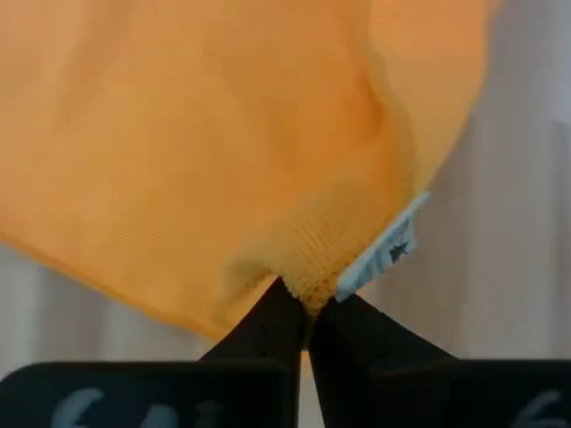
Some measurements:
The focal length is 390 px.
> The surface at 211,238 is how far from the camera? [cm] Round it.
19 centimeters.
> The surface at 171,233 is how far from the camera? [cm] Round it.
19 centimeters.
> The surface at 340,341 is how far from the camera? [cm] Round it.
7 centimeters.
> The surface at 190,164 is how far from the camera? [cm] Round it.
20 centimeters.
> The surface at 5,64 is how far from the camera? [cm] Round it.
19 centimeters.
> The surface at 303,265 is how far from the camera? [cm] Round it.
10 centimeters.
